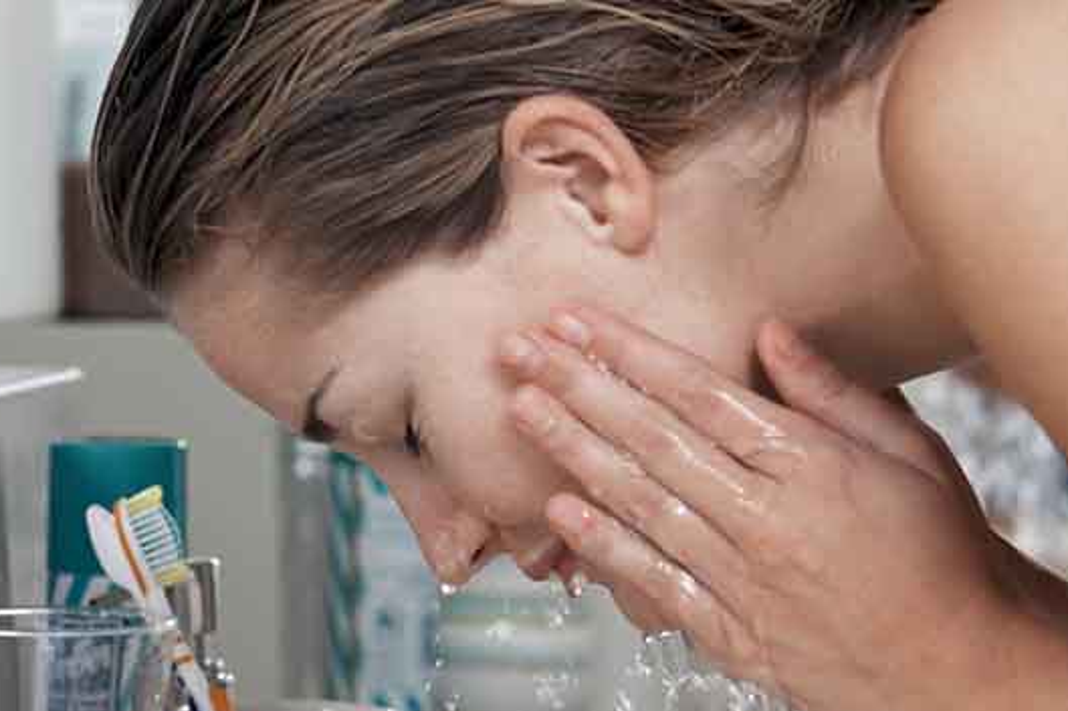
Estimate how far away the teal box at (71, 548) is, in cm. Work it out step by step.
Opposite edges: (115, 436), (114, 604)
Real span: about 6.0 cm
Span in the image = sqrt((115 - 114)^2 + (604 - 436)^2) = 168 px
Focal length: about 4320 px
Depth = focal length * real span / span in the image = 4320 * 6.0 / 168 = 154.3 cm
